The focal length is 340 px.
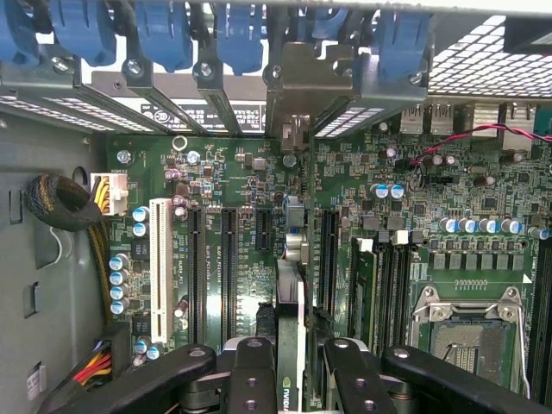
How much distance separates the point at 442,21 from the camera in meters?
0.090

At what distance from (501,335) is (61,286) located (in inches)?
10.57

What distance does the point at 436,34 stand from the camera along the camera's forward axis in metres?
0.100

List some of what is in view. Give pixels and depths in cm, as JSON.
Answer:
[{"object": "green motherboard", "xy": [224, 172], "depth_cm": 20.8}, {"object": "gpu", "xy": [291, 297], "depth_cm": 13.0}, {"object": "CPU socket", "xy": [470, 332], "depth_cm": 22.2}]

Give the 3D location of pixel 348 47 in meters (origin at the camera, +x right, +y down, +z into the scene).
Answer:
(0.020, -0.046, 0.094)

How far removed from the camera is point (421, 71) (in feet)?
0.320

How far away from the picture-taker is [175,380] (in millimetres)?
86

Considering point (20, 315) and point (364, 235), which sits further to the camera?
point (364, 235)

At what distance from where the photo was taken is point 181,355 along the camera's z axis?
0.096 meters

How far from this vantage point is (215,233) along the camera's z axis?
0.211m

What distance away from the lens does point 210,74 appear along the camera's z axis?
0.318 ft

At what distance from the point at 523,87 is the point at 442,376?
142 millimetres

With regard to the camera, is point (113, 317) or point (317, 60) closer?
point (317, 60)

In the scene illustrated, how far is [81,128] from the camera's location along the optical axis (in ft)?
0.585

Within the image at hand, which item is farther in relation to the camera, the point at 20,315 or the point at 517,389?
the point at 517,389

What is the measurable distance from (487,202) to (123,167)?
0.751 feet

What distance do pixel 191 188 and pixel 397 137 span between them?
0.130 m

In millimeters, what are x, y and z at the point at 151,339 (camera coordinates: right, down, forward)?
(-78, 80, 211)
